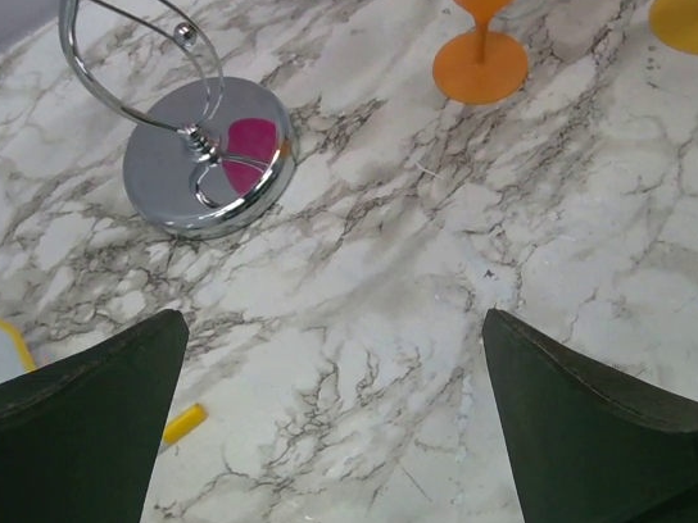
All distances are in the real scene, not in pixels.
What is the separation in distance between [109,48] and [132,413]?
498 millimetres

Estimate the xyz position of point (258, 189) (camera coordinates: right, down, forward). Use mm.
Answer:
(-68, -55, 381)

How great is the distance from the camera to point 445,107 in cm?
39.7

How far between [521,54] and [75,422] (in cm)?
41.1

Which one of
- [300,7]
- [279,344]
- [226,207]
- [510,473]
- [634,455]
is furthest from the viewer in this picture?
[300,7]

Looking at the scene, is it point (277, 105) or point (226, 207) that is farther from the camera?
point (277, 105)

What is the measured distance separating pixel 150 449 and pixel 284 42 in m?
0.414

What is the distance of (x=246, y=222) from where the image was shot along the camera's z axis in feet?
1.275

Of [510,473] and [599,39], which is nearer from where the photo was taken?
[510,473]

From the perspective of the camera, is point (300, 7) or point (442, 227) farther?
point (300, 7)

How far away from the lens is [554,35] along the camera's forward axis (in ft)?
1.319

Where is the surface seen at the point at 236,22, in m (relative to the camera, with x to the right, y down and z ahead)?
(-0.108, -0.230, 0.480)

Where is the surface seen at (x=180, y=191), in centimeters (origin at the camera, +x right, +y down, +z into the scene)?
(-13.1, -5.4, 39.1)

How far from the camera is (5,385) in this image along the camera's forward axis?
92mm

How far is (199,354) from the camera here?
361mm

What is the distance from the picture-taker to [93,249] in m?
0.414

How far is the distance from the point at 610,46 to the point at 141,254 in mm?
406

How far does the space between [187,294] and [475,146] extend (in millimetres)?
244

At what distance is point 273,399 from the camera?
0.339 meters

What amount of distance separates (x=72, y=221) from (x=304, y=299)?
0.735 ft

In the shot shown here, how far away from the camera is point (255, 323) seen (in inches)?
14.21

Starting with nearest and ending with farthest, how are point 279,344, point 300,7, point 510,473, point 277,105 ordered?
point 510,473 < point 279,344 < point 277,105 < point 300,7

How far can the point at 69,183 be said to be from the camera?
44.5cm
